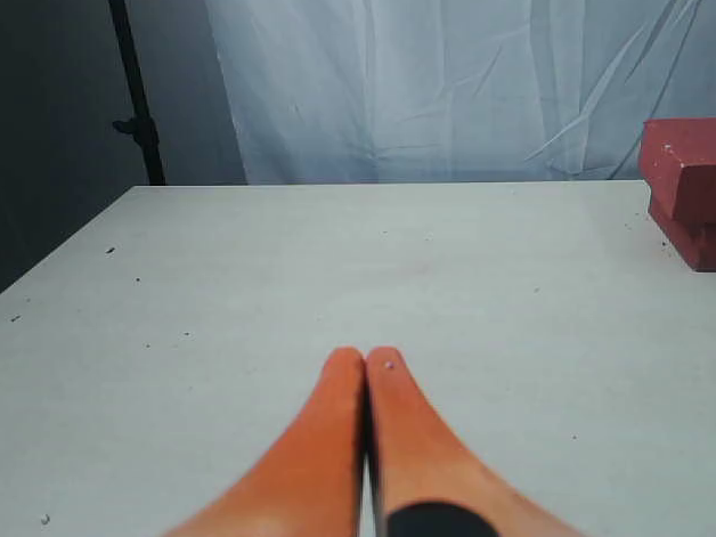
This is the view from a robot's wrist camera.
<question>From the camera's point of view, which is nearer: the black stand at pixel column 136, row 97 or the stacked bricks at pixel column 685, row 188?</question>
<answer>stacked bricks</answer>
<question>From the camera's point of view, which is nearer: the spot at column 684, row 418 or the spot at column 453, row 181?</question>
<answer>spot at column 684, row 418</answer>
<question>From the camera's point of view, which is nearer: the spot at column 677, row 497 or the spot at column 244, row 55?</question>
<answer>spot at column 677, row 497</answer>
<question>From the camera's point of view, which is nearer: the spot at column 250, row 180 or the spot at column 393, row 309?</question>
<answer>spot at column 393, row 309</answer>
<question>In this picture, how far from the camera is the spot at column 712, row 396, in centimetres? Digits only.</question>
<answer>36.2</answer>
